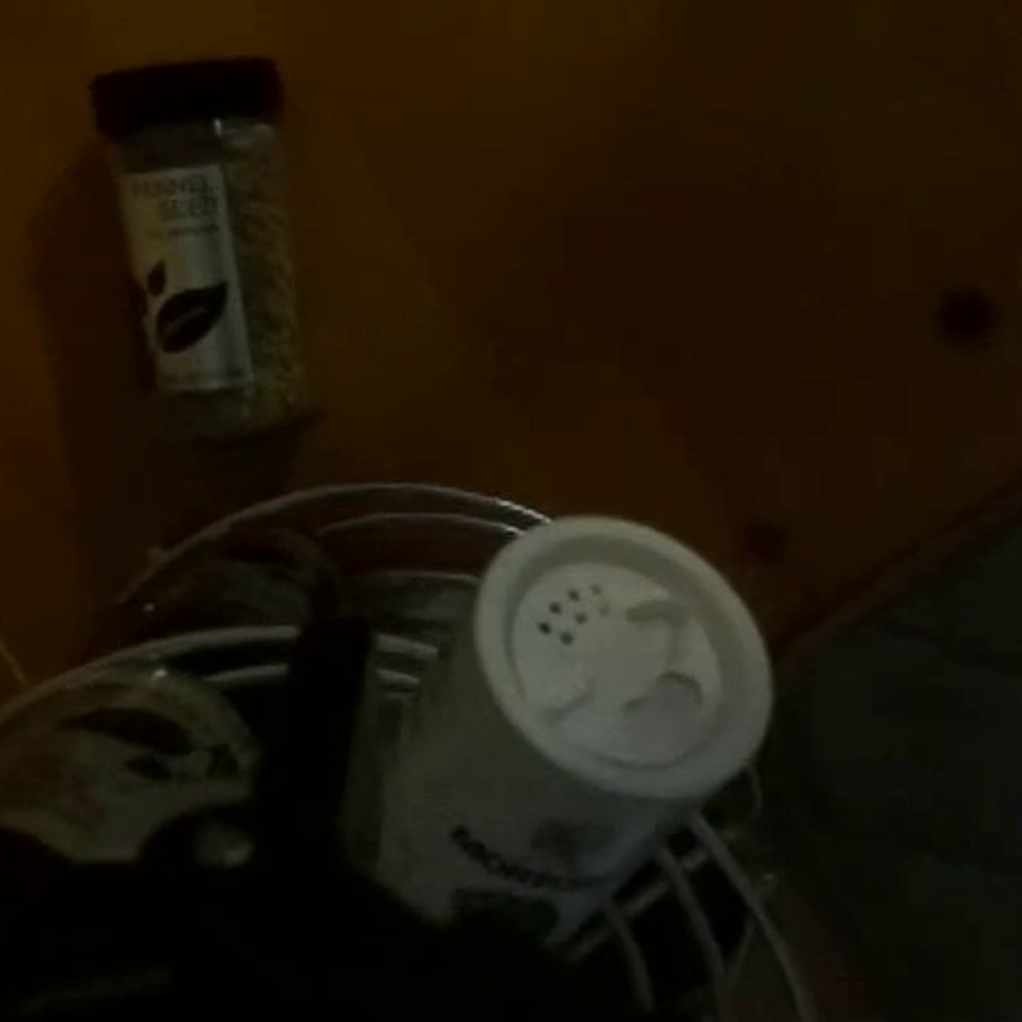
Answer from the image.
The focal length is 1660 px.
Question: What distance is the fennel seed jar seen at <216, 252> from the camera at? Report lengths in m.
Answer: 0.386 m.

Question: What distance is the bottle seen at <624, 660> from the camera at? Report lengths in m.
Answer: 0.212 m.

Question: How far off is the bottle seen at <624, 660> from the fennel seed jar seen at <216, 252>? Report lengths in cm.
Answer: 20.7 cm.

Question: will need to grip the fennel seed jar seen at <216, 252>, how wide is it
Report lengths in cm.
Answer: 3.7 cm.

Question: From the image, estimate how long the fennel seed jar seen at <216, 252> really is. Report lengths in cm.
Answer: 8.7 cm.

